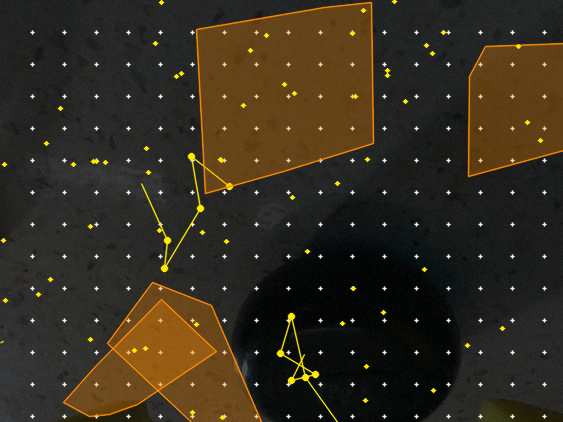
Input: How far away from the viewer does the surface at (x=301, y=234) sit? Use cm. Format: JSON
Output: {"answer_cm": 10.5}
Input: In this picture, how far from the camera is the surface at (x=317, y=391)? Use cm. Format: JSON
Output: {"answer_cm": 9.8}
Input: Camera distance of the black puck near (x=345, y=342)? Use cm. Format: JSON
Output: {"answer_cm": 9.2}
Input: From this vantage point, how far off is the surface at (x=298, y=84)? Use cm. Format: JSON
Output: {"answer_cm": 8.9}
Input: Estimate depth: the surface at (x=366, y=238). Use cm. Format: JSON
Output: {"answer_cm": 10.3}
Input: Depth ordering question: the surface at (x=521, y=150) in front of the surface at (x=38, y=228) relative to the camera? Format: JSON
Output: {"answer": true}
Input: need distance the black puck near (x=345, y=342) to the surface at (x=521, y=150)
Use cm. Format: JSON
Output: {"answer_cm": 4.9}
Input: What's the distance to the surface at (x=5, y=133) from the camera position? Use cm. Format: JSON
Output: {"answer_cm": 10.1}
